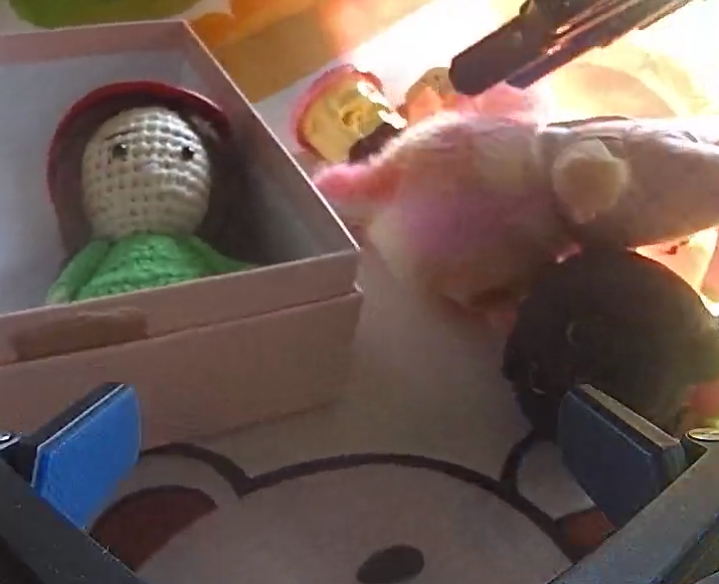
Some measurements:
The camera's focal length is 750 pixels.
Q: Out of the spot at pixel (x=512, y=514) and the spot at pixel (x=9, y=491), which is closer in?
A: spot at pixel (x=9, y=491)
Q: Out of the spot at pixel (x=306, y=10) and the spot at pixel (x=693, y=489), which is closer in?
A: spot at pixel (x=693, y=489)
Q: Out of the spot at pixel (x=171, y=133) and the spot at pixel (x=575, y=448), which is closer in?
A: spot at pixel (x=575, y=448)
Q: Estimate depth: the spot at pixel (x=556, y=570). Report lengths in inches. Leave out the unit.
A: 9.0
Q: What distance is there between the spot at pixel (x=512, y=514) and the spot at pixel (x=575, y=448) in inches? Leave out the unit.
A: 4.8
